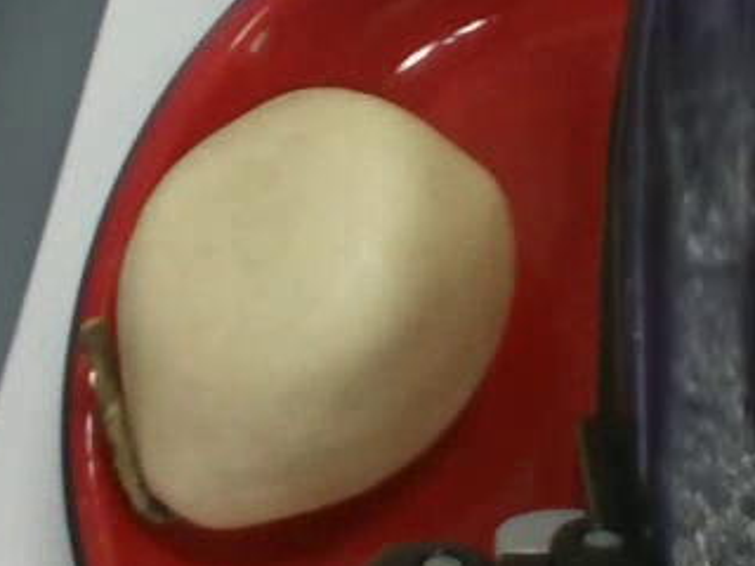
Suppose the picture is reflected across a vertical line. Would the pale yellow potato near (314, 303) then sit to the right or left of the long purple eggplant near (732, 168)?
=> right
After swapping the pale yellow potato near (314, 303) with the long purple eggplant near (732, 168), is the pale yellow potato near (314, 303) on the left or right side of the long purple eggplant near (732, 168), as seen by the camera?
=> right
